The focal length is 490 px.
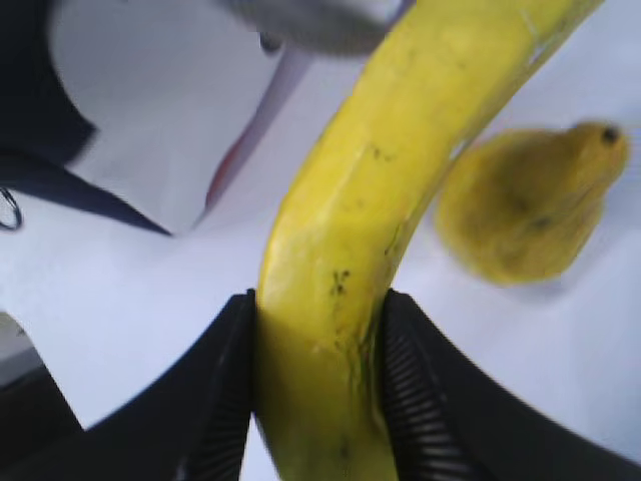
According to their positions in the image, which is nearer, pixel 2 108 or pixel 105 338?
pixel 2 108

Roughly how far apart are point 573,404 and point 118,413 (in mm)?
230

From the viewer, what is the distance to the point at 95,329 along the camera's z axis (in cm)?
25.9

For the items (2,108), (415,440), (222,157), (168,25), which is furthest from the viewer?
(222,157)

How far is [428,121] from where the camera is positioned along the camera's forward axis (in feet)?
0.318

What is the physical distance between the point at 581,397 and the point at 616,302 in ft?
0.161

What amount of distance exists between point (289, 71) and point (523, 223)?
14.9cm

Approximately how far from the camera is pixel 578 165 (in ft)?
0.570

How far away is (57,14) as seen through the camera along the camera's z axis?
0.129 m

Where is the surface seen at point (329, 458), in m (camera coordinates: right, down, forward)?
(0.001, 0.047, 0.097)

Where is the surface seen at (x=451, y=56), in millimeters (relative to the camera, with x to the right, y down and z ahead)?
(25, -32, 95)

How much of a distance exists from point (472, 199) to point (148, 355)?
17.8 cm

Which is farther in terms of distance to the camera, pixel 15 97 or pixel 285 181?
pixel 285 181

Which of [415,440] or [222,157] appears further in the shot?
[222,157]

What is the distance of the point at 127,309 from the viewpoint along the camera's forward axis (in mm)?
260

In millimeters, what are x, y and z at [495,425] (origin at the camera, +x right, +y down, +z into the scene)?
(24, 28, 68)

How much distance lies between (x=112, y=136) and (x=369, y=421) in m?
0.122

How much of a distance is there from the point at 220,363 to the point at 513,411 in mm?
47

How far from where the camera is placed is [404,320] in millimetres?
101

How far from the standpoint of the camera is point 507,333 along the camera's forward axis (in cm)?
24.3

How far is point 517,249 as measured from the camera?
0.202 meters

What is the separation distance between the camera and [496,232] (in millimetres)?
201

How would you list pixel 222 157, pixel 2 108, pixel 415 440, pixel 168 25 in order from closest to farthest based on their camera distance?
pixel 415 440 → pixel 2 108 → pixel 168 25 → pixel 222 157
